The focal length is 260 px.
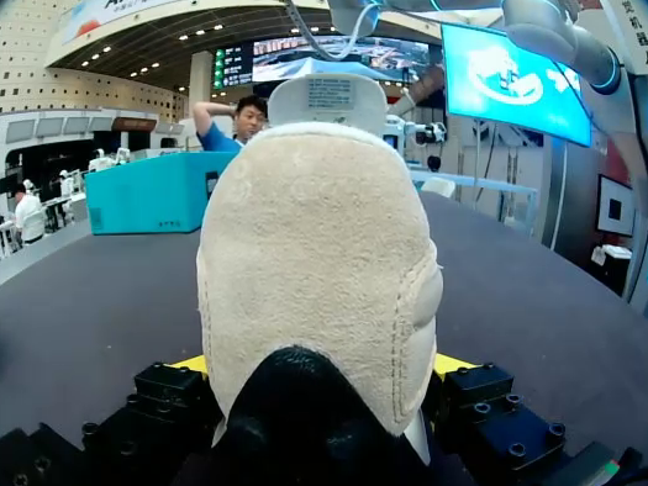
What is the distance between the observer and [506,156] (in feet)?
9.801

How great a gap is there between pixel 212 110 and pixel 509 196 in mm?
3030

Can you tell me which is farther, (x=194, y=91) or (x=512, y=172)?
(x=194, y=91)

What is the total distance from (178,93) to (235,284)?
26.941 feet

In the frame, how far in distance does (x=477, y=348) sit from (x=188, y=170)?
461 mm

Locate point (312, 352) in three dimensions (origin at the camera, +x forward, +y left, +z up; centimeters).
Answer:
(5.6, 0.3, -2.5)

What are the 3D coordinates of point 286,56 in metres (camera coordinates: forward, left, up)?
(4.627, 0.815, 4.115)

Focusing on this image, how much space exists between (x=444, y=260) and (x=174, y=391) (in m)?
0.309

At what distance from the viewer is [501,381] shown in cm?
5.7

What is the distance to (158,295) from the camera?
0.211 m

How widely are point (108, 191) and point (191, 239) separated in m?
0.253

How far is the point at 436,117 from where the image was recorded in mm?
4879

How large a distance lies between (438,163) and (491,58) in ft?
11.980

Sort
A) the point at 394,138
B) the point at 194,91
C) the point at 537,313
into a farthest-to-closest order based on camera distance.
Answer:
the point at 194,91 > the point at 394,138 > the point at 537,313

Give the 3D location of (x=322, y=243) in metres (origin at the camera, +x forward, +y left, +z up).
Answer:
(0.061, 0.000, 0.000)

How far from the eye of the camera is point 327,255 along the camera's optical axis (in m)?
0.061

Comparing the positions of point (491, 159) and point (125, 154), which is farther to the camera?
point (125, 154)

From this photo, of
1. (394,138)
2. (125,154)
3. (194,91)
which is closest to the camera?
(394,138)

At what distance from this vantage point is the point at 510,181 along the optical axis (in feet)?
9.831

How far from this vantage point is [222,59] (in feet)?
15.714

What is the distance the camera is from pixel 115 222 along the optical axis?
411 mm

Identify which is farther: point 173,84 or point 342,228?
point 173,84

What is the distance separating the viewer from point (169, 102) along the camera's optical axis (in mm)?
5779
